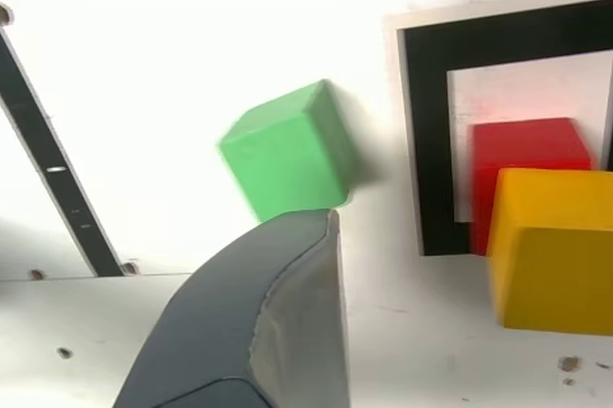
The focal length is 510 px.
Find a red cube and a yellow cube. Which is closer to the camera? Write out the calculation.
Red cube: at (538, 143), depth ≈ 19.0 cm
Yellow cube: at (574, 234), depth ≈ 14.8 cm
Compare the depths: 14.8 < 19.0
Closer to the camera: yellow cube
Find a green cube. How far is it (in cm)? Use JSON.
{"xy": [288, 152], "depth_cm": 19.1}
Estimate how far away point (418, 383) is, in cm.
30.9
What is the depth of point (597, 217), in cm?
15.1
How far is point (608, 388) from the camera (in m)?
0.287
